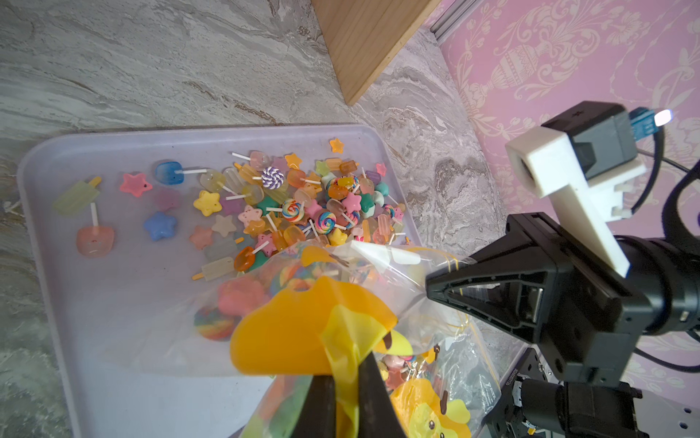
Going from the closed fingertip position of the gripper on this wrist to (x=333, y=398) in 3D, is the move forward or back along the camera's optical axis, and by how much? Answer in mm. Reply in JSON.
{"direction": "back", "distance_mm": 26}

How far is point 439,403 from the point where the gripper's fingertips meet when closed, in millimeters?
269

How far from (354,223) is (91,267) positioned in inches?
9.23

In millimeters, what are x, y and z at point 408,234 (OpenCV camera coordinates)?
(96, 28, 387)

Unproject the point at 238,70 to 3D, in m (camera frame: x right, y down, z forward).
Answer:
(-0.136, -0.170, 0.308)

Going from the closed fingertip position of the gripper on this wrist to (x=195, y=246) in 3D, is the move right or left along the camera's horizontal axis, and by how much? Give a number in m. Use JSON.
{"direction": "left", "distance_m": 0.141}

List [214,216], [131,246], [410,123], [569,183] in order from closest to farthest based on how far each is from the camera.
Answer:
[569,183], [131,246], [214,216], [410,123]

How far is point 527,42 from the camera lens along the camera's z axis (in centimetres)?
56.6

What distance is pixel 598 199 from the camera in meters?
0.146

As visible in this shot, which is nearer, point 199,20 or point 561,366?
point 561,366

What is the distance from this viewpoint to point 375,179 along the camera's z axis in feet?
1.236

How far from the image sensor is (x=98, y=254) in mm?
191

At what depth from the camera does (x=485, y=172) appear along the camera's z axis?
1.952 ft

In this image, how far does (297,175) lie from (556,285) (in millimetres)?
258

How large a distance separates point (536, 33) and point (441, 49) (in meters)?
0.219

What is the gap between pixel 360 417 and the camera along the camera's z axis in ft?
0.212

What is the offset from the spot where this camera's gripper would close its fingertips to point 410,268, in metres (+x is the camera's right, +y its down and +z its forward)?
(0.050, -0.011, 0.101)

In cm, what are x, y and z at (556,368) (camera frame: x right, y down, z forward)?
(13.3, 9.1, 15.6)

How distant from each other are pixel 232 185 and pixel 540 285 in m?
0.274

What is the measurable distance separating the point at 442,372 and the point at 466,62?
0.710 m

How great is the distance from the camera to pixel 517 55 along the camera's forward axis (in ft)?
1.916

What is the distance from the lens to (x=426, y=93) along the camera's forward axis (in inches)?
21.50

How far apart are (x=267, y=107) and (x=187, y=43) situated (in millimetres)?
104

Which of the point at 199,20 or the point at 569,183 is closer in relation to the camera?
the point at 569,183

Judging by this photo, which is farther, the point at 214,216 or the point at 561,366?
the point at 214,216

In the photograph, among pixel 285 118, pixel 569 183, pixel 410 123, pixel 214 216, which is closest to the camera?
pixel 569 183

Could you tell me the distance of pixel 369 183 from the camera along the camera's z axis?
330mm
